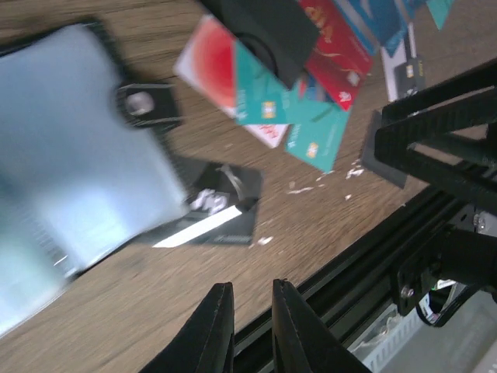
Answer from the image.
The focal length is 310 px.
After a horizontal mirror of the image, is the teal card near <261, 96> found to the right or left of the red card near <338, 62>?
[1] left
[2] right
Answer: 2
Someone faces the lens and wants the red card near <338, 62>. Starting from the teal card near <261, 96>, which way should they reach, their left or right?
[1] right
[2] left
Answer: 2
